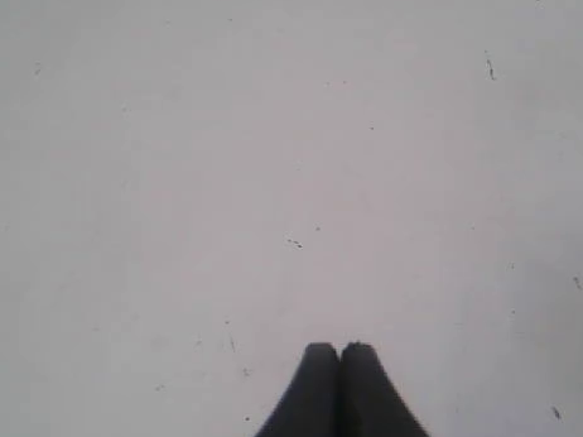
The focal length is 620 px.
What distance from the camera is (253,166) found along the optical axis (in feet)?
1.262

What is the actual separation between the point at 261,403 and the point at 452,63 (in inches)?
12.44

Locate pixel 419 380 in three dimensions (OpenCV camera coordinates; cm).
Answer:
(5.6, 7.1, 27.0)

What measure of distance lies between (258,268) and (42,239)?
0.385 feet

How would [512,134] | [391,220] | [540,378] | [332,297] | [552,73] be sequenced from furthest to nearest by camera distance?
[552,73] → [512,134] → [391,220] → [332,297] → [540,378]

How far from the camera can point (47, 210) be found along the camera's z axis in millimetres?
360

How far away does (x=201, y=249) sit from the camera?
0.332 metres

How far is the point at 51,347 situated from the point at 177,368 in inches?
2.32

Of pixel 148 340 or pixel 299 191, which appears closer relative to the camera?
pixel 148 340

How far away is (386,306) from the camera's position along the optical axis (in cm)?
30.0

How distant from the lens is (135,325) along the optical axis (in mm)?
297

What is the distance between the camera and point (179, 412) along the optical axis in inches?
10.36

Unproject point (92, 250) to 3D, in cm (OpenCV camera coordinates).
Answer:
(-10.4, 1.7, 33.5)

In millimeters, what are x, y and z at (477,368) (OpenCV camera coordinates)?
(83, 67, 273)

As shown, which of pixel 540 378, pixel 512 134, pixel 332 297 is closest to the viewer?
pixel 540 378

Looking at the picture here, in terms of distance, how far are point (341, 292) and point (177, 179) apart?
0.130 metres

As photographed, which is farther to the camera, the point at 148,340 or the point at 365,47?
the point at 365,47

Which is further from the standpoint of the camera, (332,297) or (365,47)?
(365,47)

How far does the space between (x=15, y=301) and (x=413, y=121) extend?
10.25 inches

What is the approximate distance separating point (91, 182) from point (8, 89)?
13.5 cm

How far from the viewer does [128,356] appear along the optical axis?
0.933ft

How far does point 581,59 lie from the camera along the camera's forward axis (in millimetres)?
472

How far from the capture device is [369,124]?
0.415 meters
